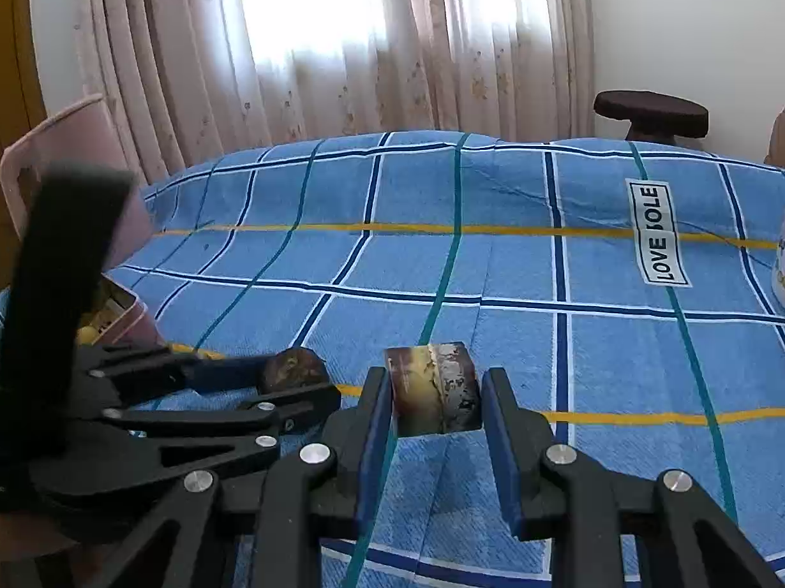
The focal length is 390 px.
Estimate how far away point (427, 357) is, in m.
0.127
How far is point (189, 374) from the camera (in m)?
0.156
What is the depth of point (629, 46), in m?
1.798
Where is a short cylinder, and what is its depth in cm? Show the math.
Pixel: (435, 388)
Edges: (428, 344), (438, 434)
Span in the image = sqrt((438 - 428)^2 + (434 - 344)^2) = 91 px
Actual span ≈ 3.0 cm
Distance from the camera = focal length * actual span / span in the image = 390 * 3.0 / 91 = 12.9 cm
